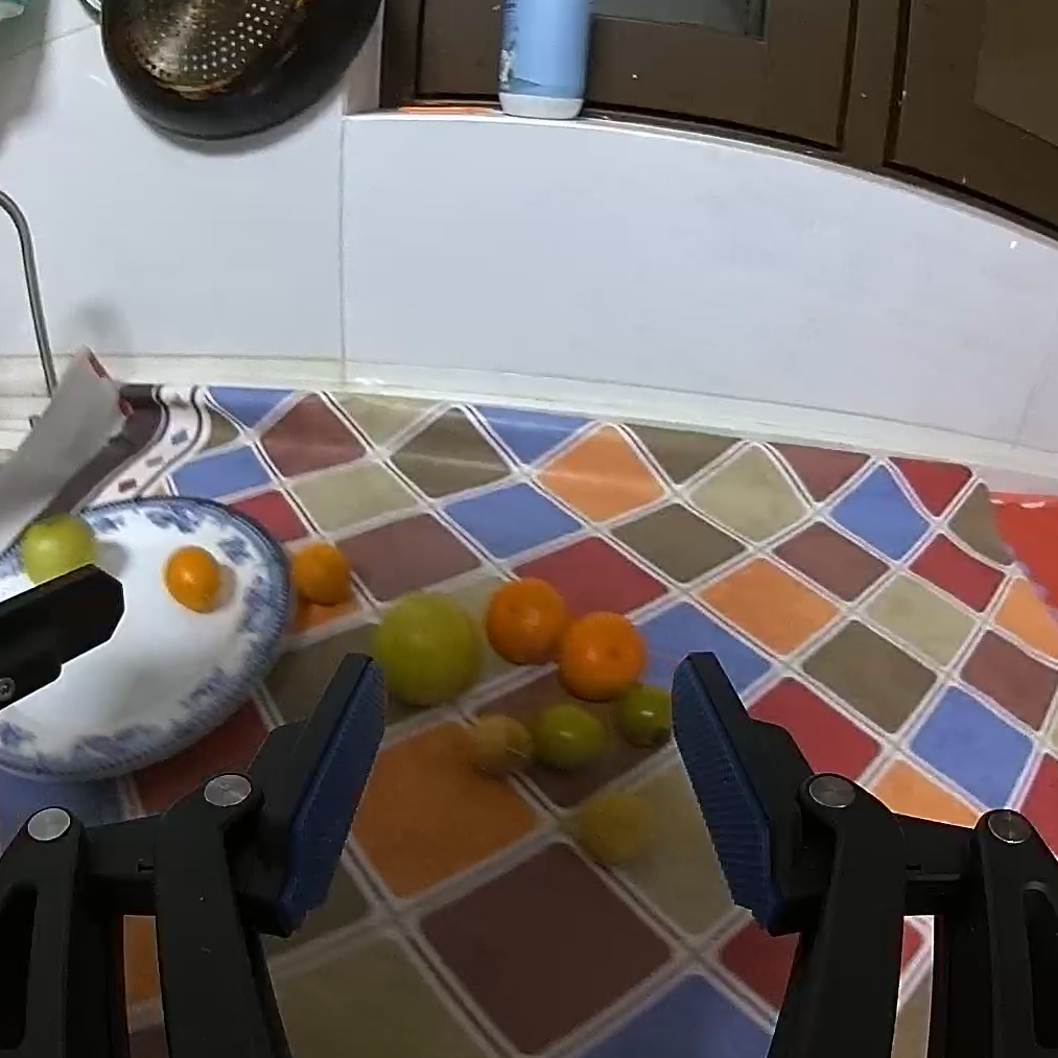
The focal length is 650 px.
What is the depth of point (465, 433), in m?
0.463
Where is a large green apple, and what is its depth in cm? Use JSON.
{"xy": [428, 649], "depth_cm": 26.9}
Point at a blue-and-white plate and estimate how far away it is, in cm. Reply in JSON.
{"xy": [134, 694], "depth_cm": 25.8}
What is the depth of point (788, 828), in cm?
6.9
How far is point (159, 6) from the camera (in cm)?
29.1
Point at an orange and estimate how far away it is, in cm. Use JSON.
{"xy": [193, 579], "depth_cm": 30.6}
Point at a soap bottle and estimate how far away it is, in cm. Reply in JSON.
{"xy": [548, 25], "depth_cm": 34.7}
